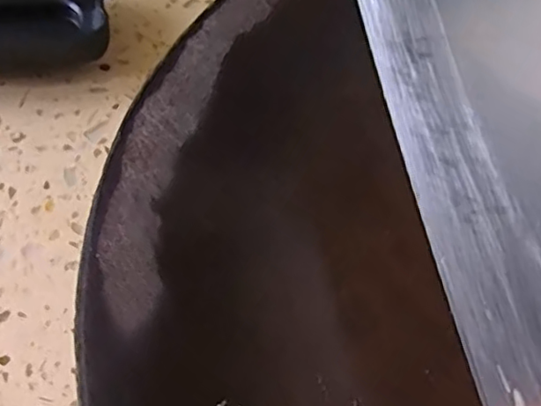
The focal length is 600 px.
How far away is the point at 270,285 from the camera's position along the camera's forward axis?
0.18 metres

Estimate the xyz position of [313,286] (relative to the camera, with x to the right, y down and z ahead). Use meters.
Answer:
(0.012, 0.026, 0.181)

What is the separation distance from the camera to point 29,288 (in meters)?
0.22

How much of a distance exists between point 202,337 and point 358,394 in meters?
0.05

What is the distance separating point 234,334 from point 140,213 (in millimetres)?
49

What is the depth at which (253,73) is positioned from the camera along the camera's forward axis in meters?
0.21

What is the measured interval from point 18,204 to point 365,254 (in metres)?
0.14

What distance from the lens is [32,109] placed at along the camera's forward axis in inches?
9.84

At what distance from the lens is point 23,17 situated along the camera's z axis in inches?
10.50

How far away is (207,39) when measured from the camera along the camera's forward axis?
0.22 meters

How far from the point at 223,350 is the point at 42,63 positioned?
0.528 ft

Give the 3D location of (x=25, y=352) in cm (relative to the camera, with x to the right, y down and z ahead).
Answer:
(-9.0, 5.5, 20.5)

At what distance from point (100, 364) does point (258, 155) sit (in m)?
0.08

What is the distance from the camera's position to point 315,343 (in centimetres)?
17.3

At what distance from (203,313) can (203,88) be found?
8.1cm

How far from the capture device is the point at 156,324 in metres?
0.17

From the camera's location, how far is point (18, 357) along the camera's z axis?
20.4 centimetres

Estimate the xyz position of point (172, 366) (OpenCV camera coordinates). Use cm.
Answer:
(-2.9, 4.7, 16.5)
